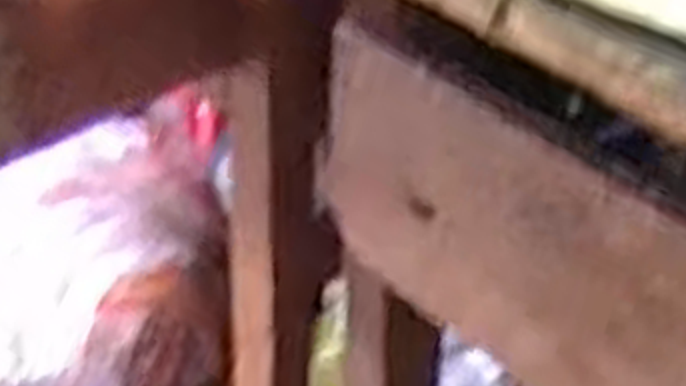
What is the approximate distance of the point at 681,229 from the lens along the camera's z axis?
1.802 ft

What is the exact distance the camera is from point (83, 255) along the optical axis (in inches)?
51.12

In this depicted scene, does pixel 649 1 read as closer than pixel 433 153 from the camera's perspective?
Yes

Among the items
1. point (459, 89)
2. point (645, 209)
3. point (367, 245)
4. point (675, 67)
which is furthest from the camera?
point (367, 245)

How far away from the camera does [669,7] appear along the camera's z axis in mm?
524

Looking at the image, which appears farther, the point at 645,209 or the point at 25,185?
the point at 25,185

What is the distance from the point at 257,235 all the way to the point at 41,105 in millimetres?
174

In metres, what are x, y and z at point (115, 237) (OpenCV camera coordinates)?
(-0.205, 0.040, 1.292)

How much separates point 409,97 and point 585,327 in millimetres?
130

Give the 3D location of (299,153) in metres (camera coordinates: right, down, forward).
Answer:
(-0.026, -0.024, 0.865)

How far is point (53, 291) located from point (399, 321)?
551mm

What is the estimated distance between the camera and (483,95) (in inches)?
24.17

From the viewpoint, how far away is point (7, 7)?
0.728 m

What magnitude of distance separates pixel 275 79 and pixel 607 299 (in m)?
0.300

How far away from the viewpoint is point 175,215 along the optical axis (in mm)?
1340

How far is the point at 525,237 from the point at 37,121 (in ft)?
1.042

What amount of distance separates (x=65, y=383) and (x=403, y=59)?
2.265 ft

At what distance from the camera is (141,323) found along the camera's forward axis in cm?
128.6

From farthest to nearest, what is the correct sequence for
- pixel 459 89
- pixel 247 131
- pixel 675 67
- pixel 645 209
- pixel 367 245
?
pixel 247 131
pixel 367 245
pixel 459 89
pixel 645 209
pixel 675 67

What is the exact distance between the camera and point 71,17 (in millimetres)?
767

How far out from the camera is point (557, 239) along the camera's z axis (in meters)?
0.593

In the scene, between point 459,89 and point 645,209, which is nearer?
point 645,209

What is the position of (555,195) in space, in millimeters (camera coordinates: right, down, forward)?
(85, 1, 590)
